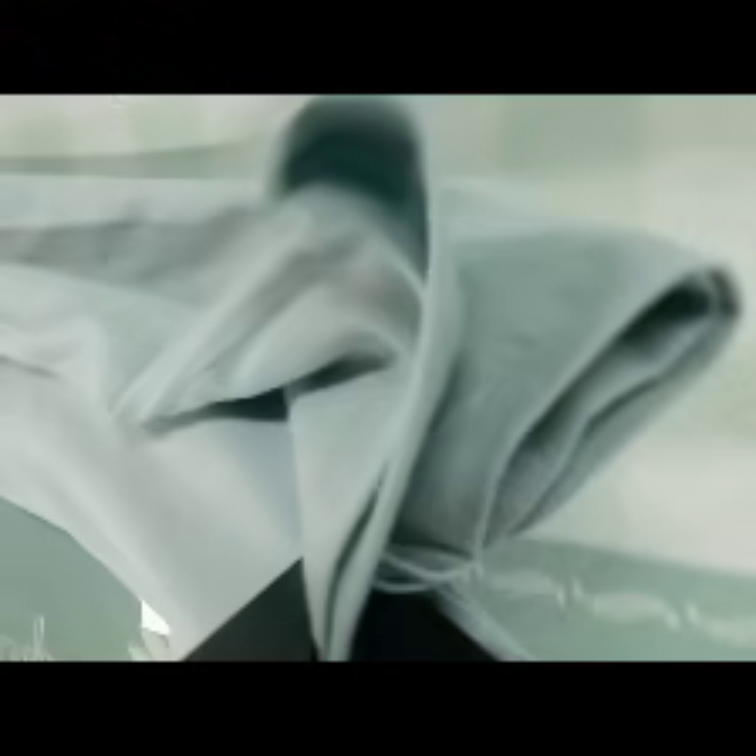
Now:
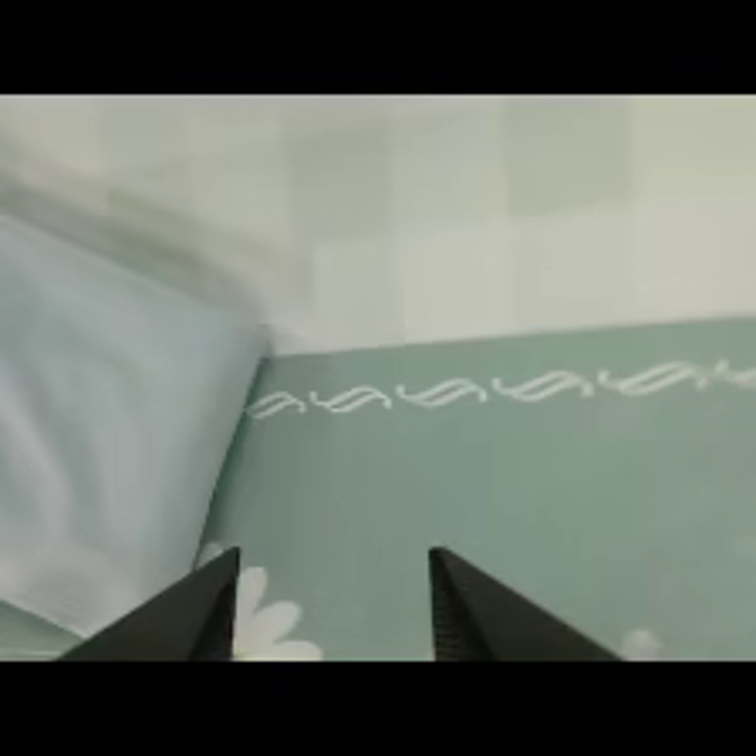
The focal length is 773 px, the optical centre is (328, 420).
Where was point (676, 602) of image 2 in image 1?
out of view
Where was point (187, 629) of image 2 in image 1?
on the gripper
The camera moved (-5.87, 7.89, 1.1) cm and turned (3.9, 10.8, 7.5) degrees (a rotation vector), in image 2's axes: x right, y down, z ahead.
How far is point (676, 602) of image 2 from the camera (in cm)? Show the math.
Same point in image 1: out of view, so can't triangulate
Depth by eye ≈ 26.6 cm
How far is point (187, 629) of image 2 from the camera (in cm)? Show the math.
Same point in image 1: it moves with the camera, so can't triangulate
Depth by eye ≈ 14.7 cm
